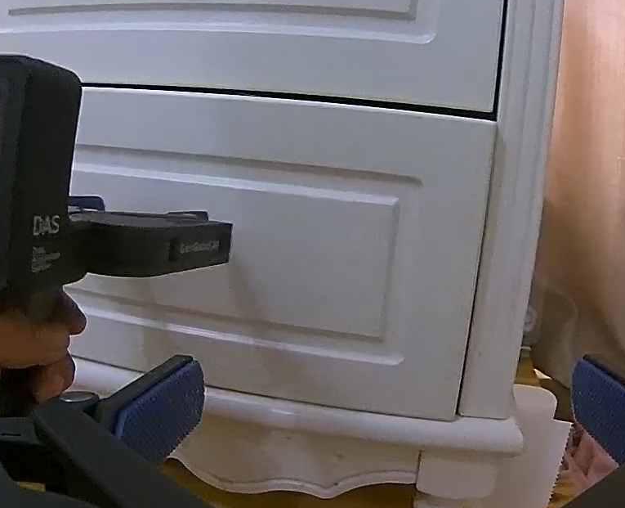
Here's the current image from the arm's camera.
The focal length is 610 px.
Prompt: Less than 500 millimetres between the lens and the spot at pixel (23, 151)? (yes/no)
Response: Yes

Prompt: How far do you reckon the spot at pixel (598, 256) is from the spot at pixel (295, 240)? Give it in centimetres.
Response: 59.3 centimetres

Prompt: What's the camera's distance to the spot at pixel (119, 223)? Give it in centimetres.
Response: 23.9 centimetres

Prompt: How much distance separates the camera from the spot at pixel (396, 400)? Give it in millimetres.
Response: 380 millimetres

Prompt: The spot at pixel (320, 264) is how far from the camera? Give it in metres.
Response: 0.368 metres

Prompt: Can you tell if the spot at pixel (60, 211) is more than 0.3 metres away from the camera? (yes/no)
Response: No

